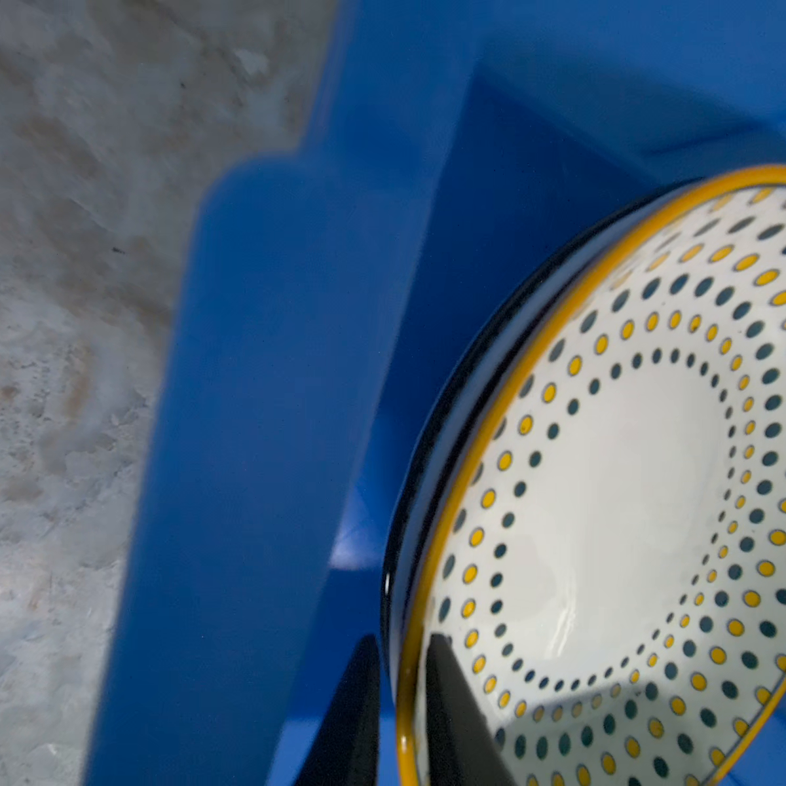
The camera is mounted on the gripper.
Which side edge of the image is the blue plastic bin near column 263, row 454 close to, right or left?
left
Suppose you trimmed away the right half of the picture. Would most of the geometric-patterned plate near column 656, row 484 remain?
no
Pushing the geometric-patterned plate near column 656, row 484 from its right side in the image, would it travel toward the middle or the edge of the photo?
the middle
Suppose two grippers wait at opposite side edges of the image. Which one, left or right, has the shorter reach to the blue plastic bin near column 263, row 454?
left
